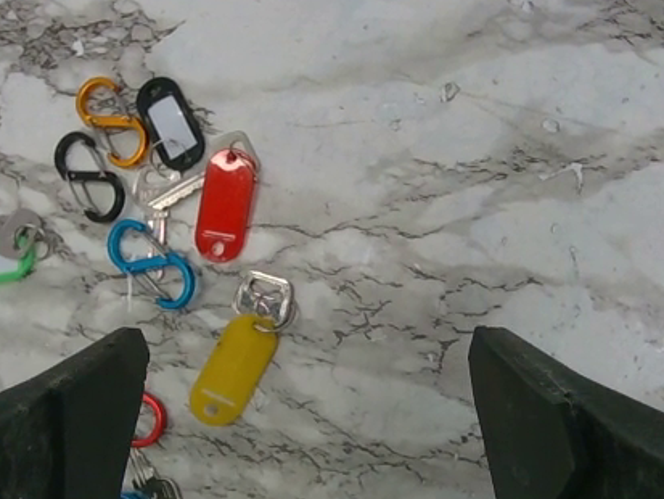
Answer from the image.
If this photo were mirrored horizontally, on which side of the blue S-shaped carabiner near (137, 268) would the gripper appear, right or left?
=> left
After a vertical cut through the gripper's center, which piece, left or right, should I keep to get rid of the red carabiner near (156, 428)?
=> right
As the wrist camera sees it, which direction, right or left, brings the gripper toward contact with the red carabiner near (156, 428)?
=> left
